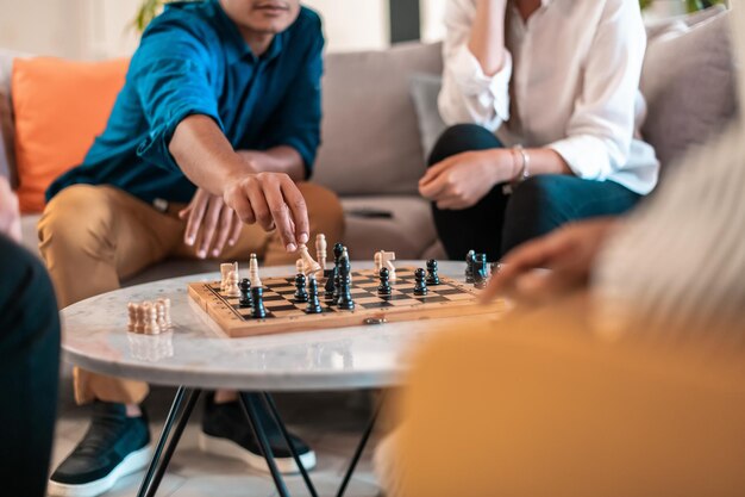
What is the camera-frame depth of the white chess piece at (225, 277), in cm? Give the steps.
Edge pixels: (226, 262), (227, 291)
Physical size across the line of sight ≈ 5.0 cm
Apparent size = √((227 − 226)² + (291 − 262)²) = 29 px
Focal length ≈ 850 px
Distance from the camera = focal length × physical size / apparent size = 850 × 5.0 / 29 = 146.6 cm
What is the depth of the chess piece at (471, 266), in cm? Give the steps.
Edge pixels: (471, 249), (469, 283)
Physical size across the line of sight ≈ 5.9 cm
Apparent size = √((471 − 469)² + (283 − 249)²) = 34 px
Distance from the camera = focal length × physical size / apparent size = 850 × 5.9 / 34 = 147.5 cm
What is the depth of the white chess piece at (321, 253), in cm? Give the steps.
Edge pixels: (321, 233), (321, 270)
Physical size across the line of sight ≈ 7.4 cm
Apparent size = 270 − 233 = 37 px
Distance from the camera = focal length × physical size / apparent size = 850 × 7.4 / 37 = 170.0 cm
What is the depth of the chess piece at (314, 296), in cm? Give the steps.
Edge pixels: (314, 275), (314, 313)
Physical size across the line of sight ≈ 5.8 cm
Apparent size = 313 − 275 = 38 px
Distance from the camera = focal length × physical size / apparent size = 850 × 5.8 / 38 = 129.7 cm
